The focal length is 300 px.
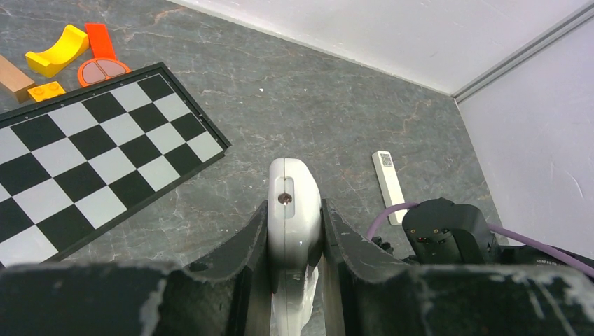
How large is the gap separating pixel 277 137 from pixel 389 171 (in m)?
0.237

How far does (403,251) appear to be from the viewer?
559mm

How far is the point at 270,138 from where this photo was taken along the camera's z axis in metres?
0.517

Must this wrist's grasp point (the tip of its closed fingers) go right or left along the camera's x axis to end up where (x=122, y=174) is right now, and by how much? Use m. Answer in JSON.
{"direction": "left", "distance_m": 0.205}

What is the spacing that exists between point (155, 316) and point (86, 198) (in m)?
0.360

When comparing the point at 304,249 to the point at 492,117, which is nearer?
the point at 304,249

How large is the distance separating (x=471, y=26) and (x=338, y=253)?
0.813 m

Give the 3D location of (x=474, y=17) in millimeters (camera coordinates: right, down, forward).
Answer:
(393, -344, 681)

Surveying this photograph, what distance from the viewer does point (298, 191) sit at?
0.113 m

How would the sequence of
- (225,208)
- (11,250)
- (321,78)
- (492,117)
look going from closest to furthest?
1. (11,250)
2. (225,208)
3. (321,78)
4. (492,117)

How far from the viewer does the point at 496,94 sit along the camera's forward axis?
849mm

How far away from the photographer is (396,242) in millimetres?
561

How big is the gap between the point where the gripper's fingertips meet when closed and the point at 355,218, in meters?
0.405

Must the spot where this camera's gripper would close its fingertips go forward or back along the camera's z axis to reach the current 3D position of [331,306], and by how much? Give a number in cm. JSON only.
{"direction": "back", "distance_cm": 5.4}

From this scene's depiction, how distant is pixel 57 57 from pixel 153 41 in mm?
136

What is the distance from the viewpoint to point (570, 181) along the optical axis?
682 millimetres

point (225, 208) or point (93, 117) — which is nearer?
point (93, 117)

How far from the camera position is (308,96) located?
60.4 cm

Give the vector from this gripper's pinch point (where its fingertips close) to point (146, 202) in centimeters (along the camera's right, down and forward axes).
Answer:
(-18.6, 2.2, 21.6)

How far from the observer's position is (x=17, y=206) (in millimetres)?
291

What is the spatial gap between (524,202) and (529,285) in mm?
903

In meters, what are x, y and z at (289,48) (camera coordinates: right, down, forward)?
(-0.026, -0.253, 0.635)

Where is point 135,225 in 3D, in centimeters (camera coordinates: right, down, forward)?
(-20.3, 6.8, 36.7)

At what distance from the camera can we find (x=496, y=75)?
33.11 inches

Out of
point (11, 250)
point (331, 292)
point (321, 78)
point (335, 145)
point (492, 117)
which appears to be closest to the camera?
point (331, 292)

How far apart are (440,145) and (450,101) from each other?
20.9cm

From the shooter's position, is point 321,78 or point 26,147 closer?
point 26,147
